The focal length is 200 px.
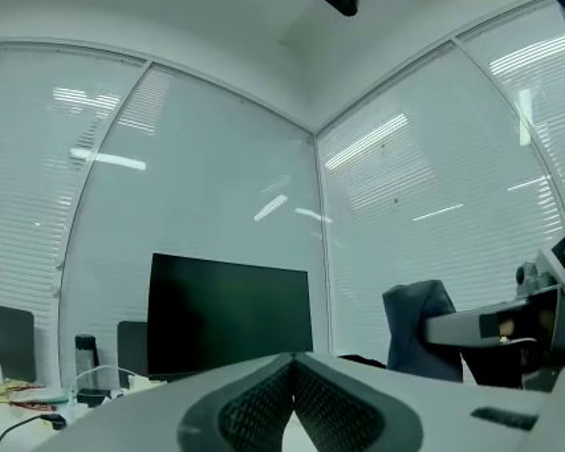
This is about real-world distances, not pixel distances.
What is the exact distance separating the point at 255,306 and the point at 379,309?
2.098 feet

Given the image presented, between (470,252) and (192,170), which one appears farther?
(192,170)

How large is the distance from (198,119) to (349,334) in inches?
59.31

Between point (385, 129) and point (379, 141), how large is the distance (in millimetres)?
85

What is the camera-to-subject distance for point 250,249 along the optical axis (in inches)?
38.71

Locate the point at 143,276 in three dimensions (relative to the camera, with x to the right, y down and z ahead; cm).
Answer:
(-53.8, 18.1, 67.1)

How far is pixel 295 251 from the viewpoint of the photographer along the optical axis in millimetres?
1141

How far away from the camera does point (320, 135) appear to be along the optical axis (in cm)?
160.6

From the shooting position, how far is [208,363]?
0.515 metres

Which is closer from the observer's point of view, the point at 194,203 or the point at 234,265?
the point at 234,265

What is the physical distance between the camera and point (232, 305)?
2.088 ft

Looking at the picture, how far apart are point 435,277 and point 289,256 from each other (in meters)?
0.736

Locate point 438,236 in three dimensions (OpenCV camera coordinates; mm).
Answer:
(689, 29, 753)

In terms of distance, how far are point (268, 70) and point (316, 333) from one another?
220.4 cm

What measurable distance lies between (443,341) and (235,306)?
2.049 ft

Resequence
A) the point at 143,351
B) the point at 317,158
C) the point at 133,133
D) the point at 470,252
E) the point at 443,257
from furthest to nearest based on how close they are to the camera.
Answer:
the point at 317,158
the point at 133,133
the point at 443,257
the point at 470,252
the point at 143,351

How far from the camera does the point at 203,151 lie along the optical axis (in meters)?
1.027

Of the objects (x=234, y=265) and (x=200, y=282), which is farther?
(x=234, y=265)

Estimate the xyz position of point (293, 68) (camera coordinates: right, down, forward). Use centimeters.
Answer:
(11.6, -179.8, 201.1)

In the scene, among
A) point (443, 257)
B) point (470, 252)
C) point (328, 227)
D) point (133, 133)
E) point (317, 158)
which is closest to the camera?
point (470, 252)

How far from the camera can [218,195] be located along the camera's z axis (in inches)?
38.97

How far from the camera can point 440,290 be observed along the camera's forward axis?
16.5 centimetres

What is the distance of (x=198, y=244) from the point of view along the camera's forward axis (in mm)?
845
